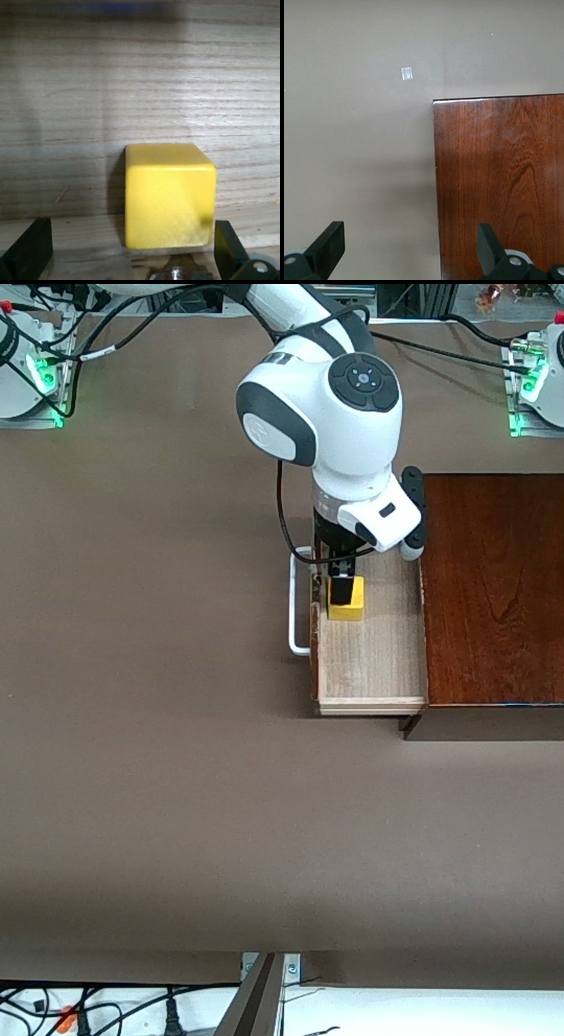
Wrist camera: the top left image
how far up or down should you move the gripper, in its own frame, to line up on the drawer at (138, 82)? 86 mm up
How far does the hand have to reach forward to get level with the drawer at (138, 82)? approximately 29 mm
Identify whether the yellow block at (170, 195) is left or right of the gripper in the image. right
In the gripper frame, what's the up/down move from the current aim to the yellow block at (170, 195)? 24 mm up
